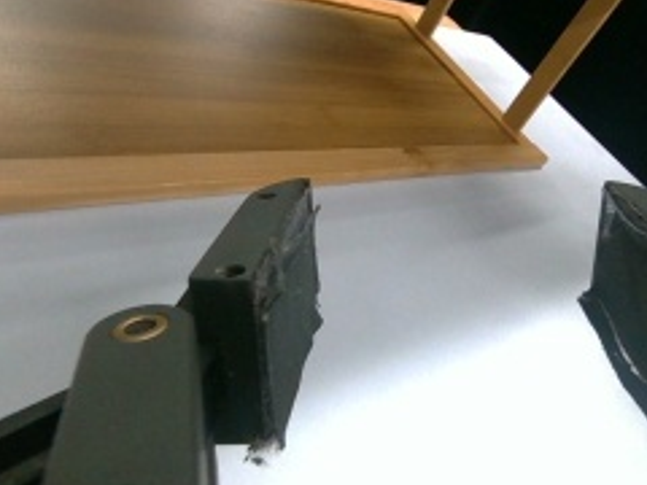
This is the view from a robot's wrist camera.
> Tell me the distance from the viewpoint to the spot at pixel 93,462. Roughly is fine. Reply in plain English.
I'd say 0.06 m.
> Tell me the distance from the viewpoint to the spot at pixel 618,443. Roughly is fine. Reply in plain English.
I'd say 0.29 m.
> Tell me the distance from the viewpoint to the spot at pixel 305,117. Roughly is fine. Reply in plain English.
I'd say 0.37 m.
